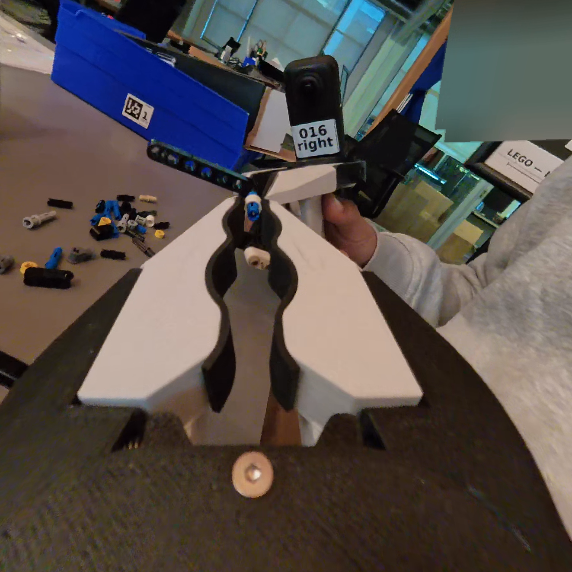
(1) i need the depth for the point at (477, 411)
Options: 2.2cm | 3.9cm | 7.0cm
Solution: 7.0cm
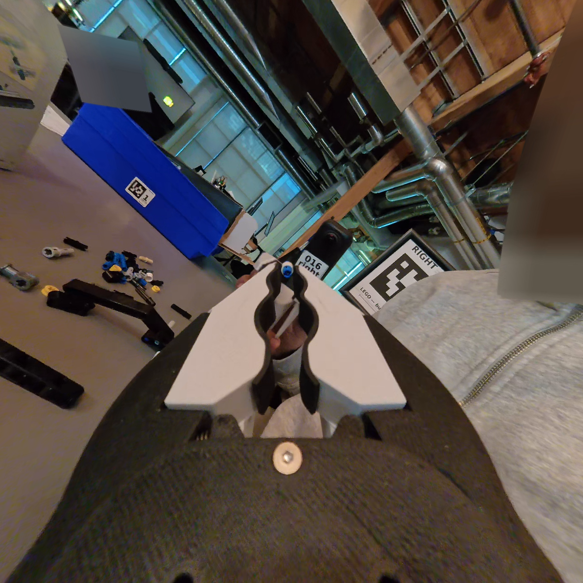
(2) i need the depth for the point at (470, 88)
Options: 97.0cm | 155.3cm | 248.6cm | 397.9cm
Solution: 248.6cm
